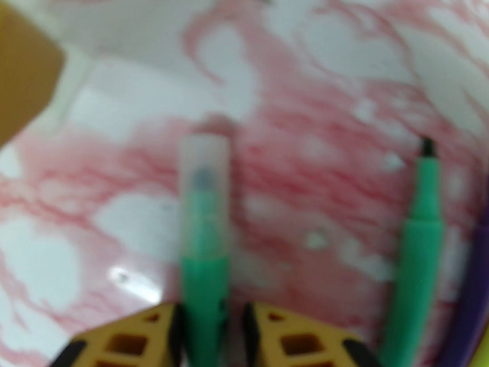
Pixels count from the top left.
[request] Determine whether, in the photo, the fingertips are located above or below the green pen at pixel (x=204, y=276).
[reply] below
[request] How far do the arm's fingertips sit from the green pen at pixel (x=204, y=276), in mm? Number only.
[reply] 19
